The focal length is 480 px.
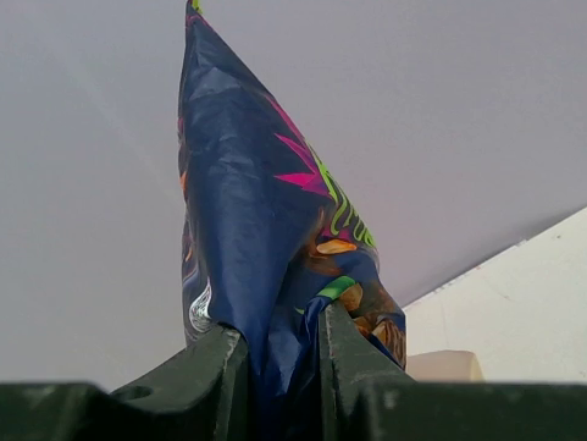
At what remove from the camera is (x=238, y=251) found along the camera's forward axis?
12.1 cm

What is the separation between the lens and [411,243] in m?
0.666

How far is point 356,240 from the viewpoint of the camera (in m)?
0.154

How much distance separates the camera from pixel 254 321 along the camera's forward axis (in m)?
0.111

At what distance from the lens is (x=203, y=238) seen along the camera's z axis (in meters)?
0.125

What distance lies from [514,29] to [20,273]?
58.3 centimetres

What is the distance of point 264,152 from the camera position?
0.142 meters

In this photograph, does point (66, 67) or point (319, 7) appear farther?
point (319, 7)

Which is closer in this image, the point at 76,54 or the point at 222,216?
the point at 222,216

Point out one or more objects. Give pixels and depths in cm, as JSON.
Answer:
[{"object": "cookie bag", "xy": [256, 224], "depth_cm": 12.6}]

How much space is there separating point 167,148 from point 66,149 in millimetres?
89

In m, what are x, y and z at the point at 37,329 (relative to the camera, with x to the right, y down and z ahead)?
(-0.290, 0.123, 0.542)

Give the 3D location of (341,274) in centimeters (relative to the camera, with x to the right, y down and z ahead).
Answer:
(1.4, 1.6, 14.1)

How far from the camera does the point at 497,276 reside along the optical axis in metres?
0.712

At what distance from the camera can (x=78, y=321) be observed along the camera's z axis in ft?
1.824

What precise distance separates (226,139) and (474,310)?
0.637m

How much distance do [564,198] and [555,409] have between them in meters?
0.792

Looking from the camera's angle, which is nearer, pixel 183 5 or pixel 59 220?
pixel 183 5
